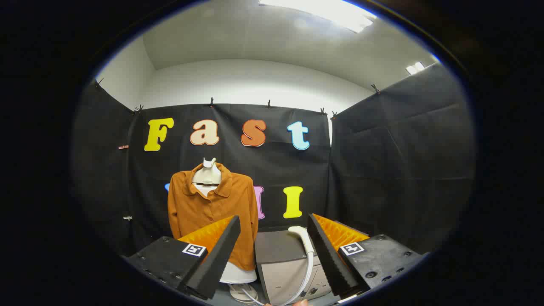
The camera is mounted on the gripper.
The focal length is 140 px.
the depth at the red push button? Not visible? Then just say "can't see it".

can't see it

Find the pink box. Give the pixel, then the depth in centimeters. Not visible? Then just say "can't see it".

can't see it

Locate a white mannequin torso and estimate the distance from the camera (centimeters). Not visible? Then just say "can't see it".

(206, 173), 58 centimeters

